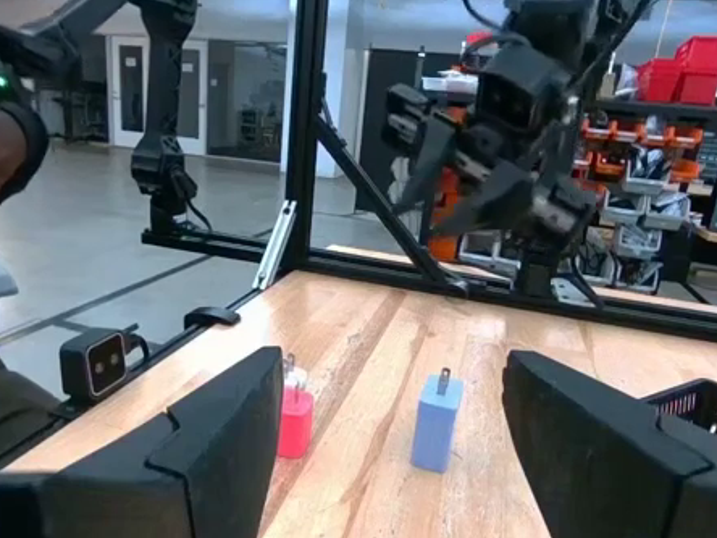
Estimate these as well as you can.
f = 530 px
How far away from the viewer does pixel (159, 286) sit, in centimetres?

268.7 cm.

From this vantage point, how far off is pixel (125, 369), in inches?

17.7 in.

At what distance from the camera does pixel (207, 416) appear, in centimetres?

7.2 cm.

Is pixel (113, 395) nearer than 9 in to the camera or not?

No.

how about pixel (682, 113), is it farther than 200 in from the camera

No.

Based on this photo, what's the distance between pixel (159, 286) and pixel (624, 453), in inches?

111.5 in.

